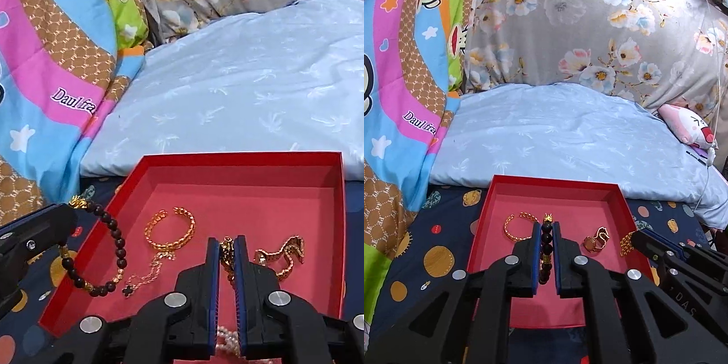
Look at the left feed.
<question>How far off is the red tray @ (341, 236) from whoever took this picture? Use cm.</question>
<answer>~18.2 cm</answer>
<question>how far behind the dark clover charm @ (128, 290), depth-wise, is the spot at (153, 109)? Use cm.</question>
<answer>~22.0 cm</answer>
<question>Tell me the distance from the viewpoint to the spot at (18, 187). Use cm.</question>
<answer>~41.9 cm</answer>
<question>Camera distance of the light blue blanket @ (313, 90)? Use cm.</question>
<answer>~36.6 cm</answer>
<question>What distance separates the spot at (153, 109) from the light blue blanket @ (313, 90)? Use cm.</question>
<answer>~27.7 cm</answer>
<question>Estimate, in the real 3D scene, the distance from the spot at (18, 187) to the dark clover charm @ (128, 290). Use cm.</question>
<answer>~29.9 cm</answer>
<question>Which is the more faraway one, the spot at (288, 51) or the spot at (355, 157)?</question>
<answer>the spot at (288, 51)</answer>
